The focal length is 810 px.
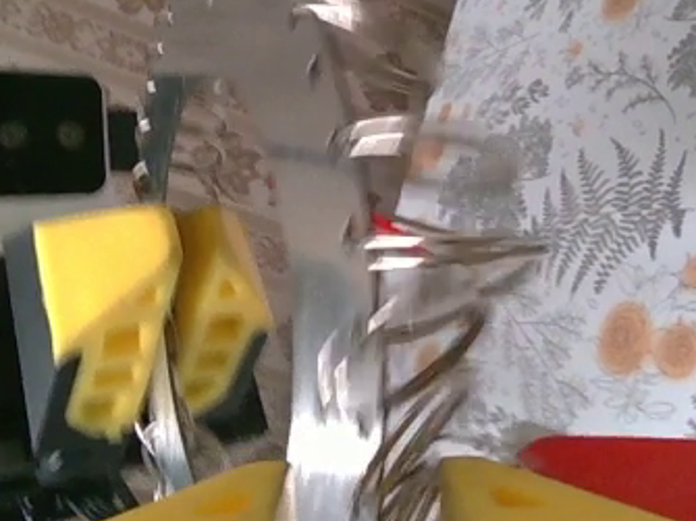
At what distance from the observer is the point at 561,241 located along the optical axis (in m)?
0.514

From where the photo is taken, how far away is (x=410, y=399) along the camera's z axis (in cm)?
9.5

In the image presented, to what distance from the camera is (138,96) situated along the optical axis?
2.521 ft

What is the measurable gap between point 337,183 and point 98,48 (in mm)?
721

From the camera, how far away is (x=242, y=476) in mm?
86

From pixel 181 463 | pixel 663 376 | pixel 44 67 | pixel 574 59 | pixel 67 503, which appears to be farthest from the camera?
pixel 44 67

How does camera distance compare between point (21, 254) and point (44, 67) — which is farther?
point (44, 67)

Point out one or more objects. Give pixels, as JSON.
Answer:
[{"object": "ring", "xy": [335, 385]}]

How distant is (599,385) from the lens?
1.461 feet

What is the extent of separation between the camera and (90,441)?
8.30 inches

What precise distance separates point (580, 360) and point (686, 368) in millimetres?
80

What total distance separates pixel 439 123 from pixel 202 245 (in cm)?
57.3

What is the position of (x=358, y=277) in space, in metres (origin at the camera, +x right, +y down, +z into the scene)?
(0.001, 0.002, 0.098)

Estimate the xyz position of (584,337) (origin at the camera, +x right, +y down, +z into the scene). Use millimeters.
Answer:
(135, 43, 467)

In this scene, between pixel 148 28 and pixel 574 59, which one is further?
pixel 148 28

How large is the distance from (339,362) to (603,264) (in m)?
0.397

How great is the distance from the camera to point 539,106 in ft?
1.925

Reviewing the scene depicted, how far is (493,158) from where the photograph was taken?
2.027 ft
